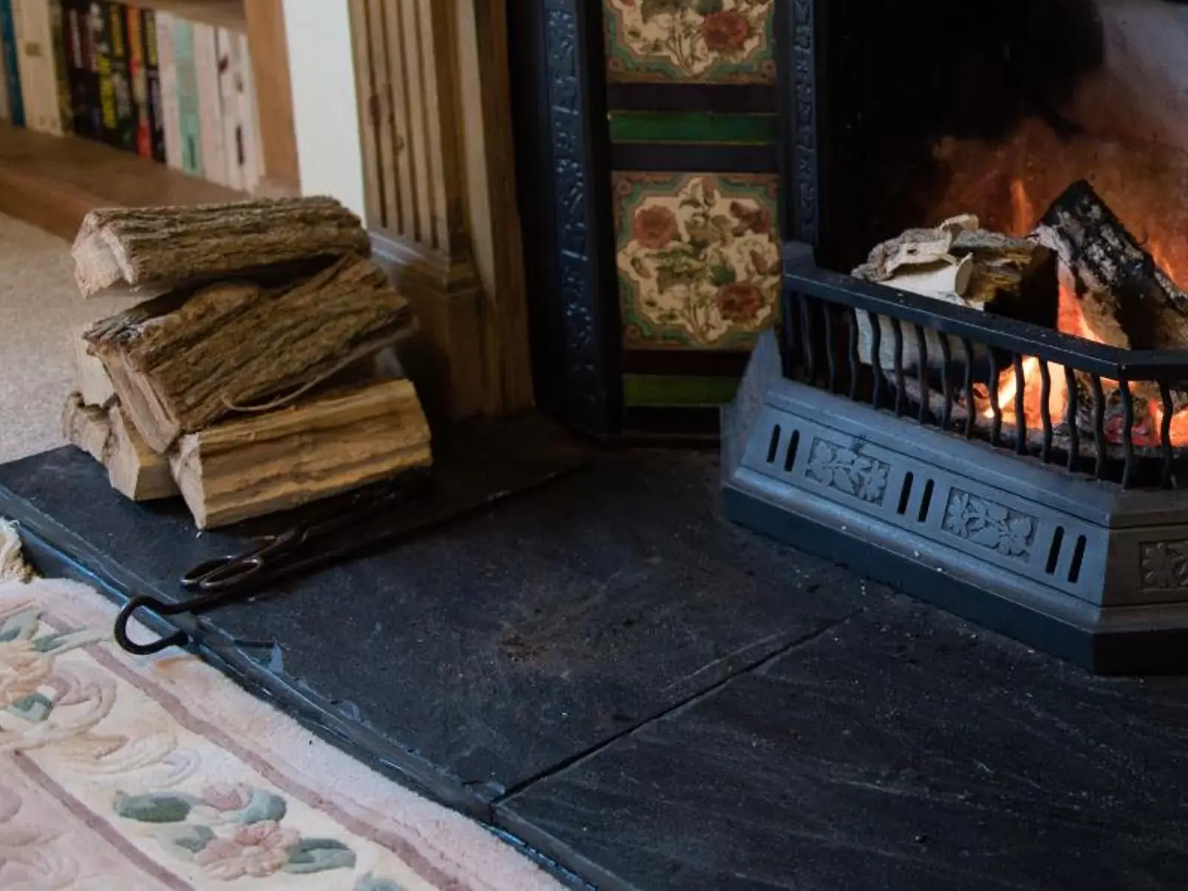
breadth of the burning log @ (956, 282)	0.10 m.
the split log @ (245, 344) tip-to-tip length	0.24 m.
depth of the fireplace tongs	2.39 m.
